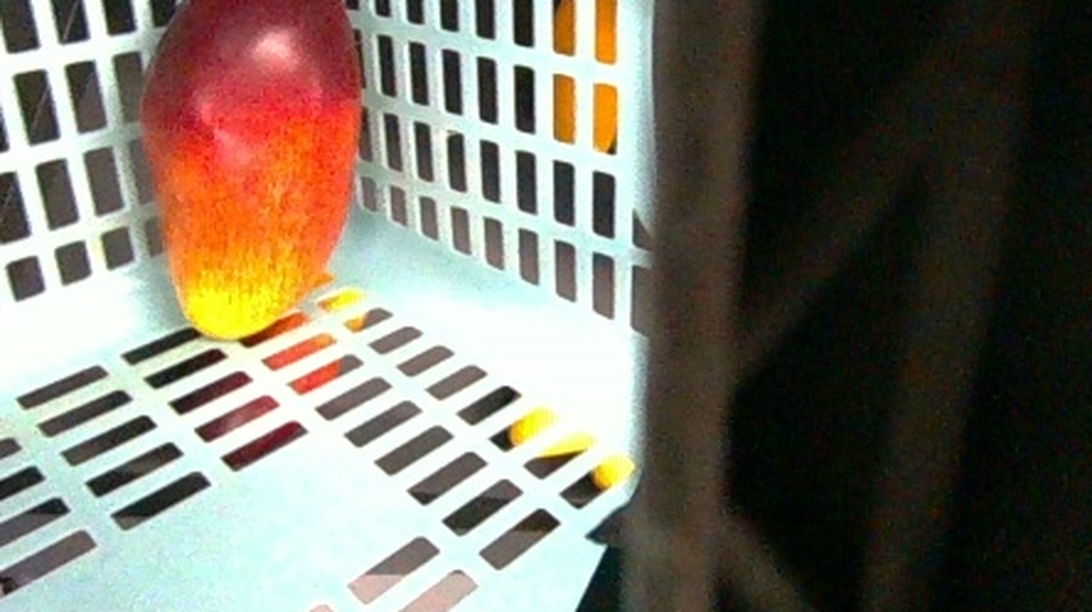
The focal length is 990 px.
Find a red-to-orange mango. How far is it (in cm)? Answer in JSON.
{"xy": [252, 146], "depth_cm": 27.3}
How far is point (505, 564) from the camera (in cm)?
24.7
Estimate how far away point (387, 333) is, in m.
0.31
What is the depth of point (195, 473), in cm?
25.1
